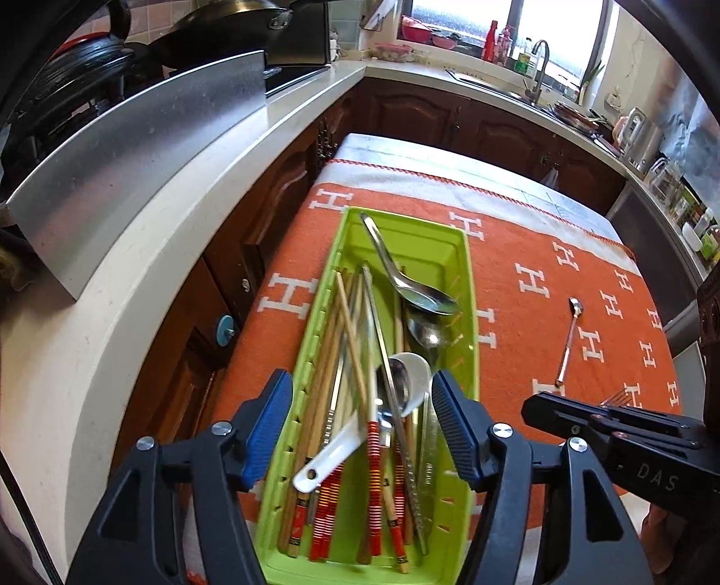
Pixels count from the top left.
true distance the spot at (247,330) to the white counter at (134,279) (cm) ... 11.1
the green tray at (468,288) distance from viewpoint (cm) ... 21.2
the white counter at (134,279) distance from viewpoint (cm) ... 12.4
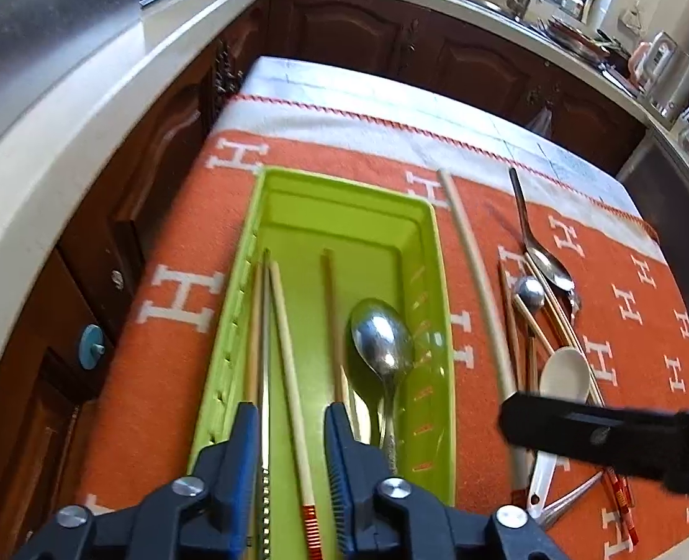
true distance the metal spoon at (380,339) to the green tray at (334,187) (cm) ... 10.3
the metal spoon at (380,339) distance from viewpoint (cm) ... 22.1
the green tray at (334,187) distance from viewpoint (cm) ... 24.9
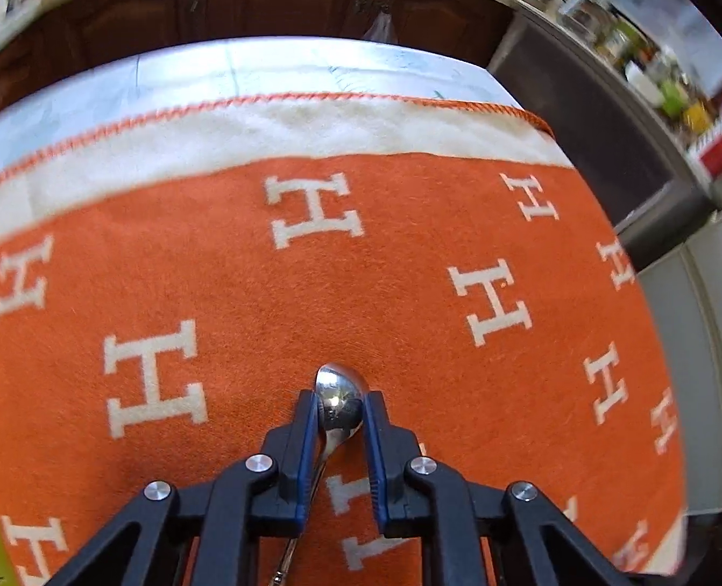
true distance the orange cloth at (228,287) to the steel spoon at (338,393) (cm) ... 6.6
the steel spoon at (338,393) distance from viewpoint (cm) ... 12.0
the spot at (152,276) distance from viewpoint (cm) ... 12.9
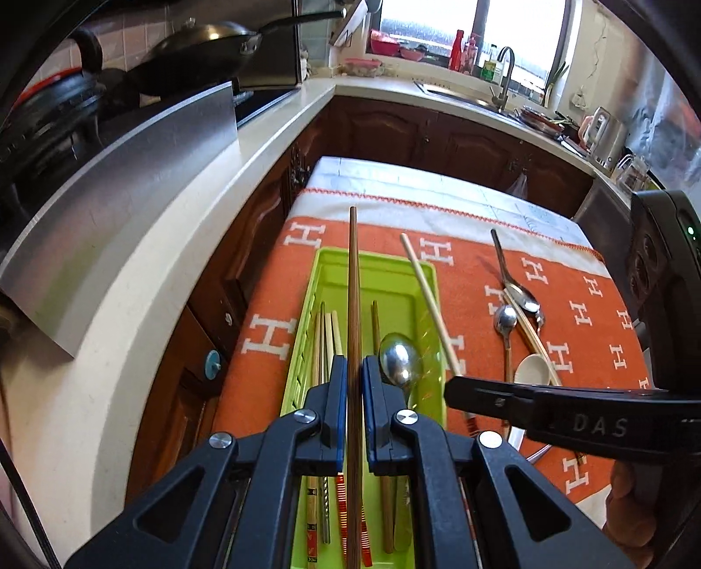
true distance the spot at (154,329) to the spot at (378,296) (cm) ... 21.6
the spot at (154,329) distance from viewpoint (cm) ... 15.2
the spot at (218,367) distance from viewpoint (cm) ... 30.0
